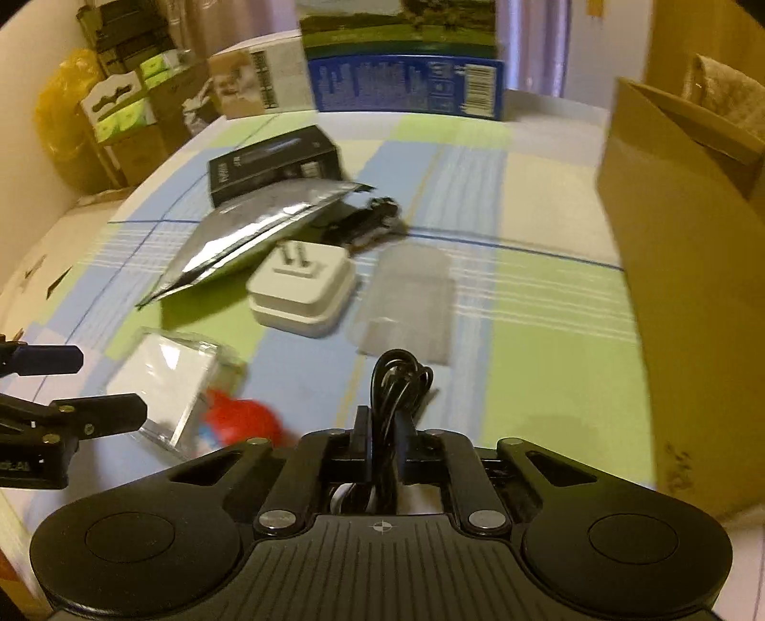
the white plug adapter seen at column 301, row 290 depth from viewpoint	21.8 cm
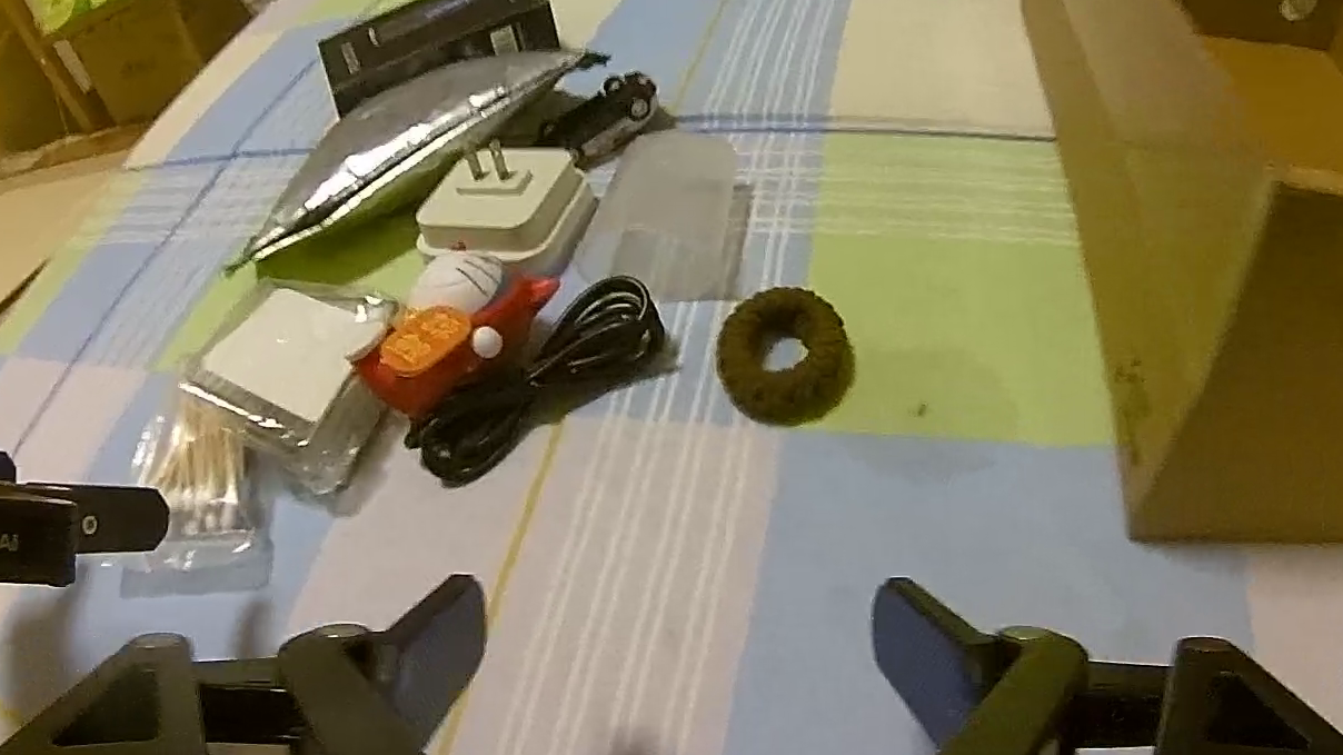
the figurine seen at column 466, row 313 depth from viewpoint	27.0 cm
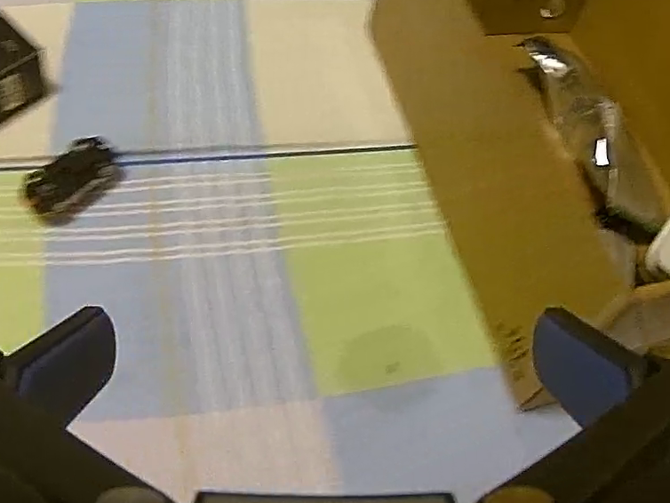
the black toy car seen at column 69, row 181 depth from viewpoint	39.0 cm
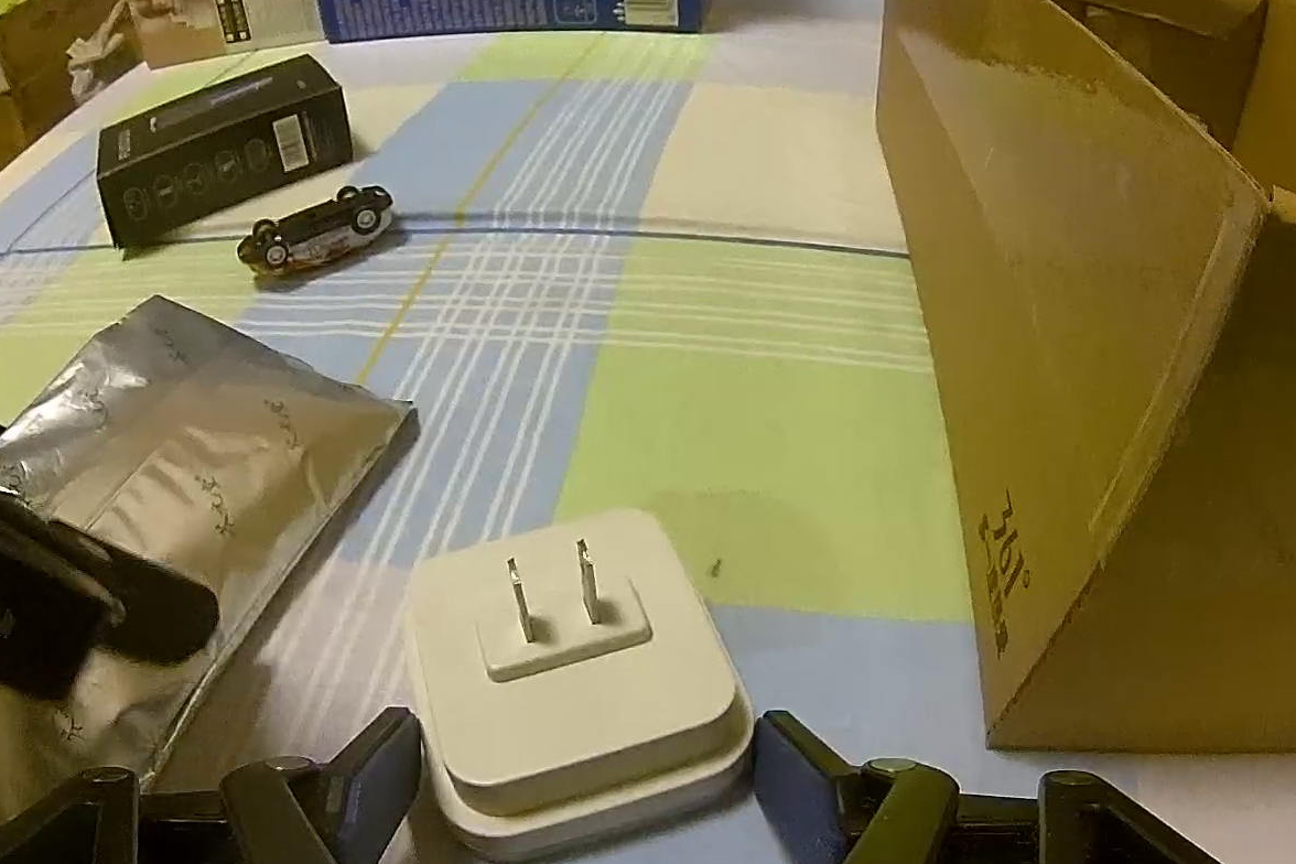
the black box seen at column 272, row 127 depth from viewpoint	34.3 cm
